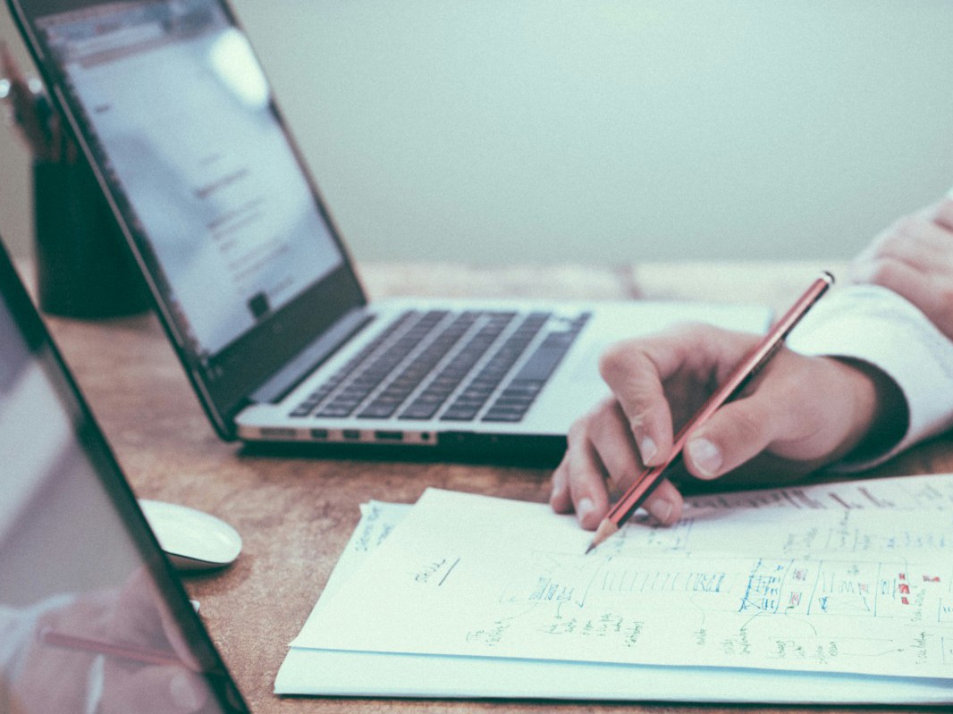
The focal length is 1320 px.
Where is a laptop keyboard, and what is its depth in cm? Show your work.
Location: (447, 368)
Endpoints: (293, 413), (577, 337)
Span in pixels = sqrt((577 - 293)^2 + (413 - 337)^2) = 294 px
Actual span ≈ 14.8 cm
Distance = focal length * actual span / span in pixels = 1320 * 14.8 / 294 = 66.4 cm
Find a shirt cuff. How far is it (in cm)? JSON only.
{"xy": [892, 357], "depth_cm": 60.7}
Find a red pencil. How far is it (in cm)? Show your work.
Location: (710, 409)
Endpoints: (586, 553), (830, 275)
Span in pixels = sqrt((830 - 586)^2 + (553 - 275)^2) = 370 px
Actual span ≈ 15.0 cm
Distance = focal length * actual span / span in pixels = 1320 * 15.0 / 370 = 53.5 cm
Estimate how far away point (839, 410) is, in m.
0.573
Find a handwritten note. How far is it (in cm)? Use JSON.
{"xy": [727, 581], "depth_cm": 46.5}
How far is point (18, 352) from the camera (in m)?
0.338
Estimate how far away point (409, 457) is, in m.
0.605
